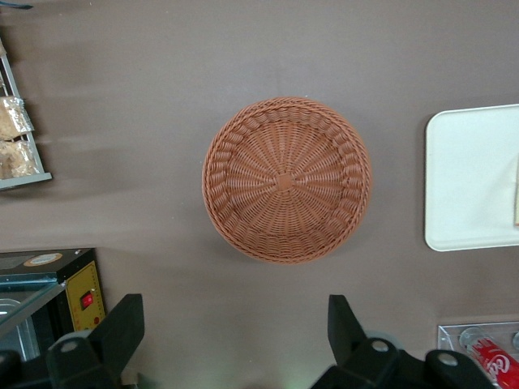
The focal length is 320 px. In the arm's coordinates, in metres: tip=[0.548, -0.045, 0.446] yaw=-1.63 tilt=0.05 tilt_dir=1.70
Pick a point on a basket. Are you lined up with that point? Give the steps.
Basket: pixel (285, 179)
Going straight down, the gripper lands at: (264, 186)
Offset right in the image ≈ 0.040 m
Offset up in the image ≈ 0.012 m
Image right, in the arm's axes = (cos(yaw), sin(yaw)) = (cos(-1.63), sin(-1.63)) = (-0.059, -0.998)
Image up, in the arm's axes = (-sin(yaw), cos(yaw)) = (0.998, -0.059)
Move = offset right * image right + offset up * image up = 0.040 * (-0.059, -0.998) + 0.012 * (0.998, -0.059) = (0.010, -0.041) m
Target = tip + move = (0.548, -0.045) + (0.010, -0.041) = (0.558, -0.086) m
Distance to move = sqrt(0.010^2 + (-0.041)^2) = 0.042 m
Lined up (within 0.02 m)? 0.042 >= 0.02, so no
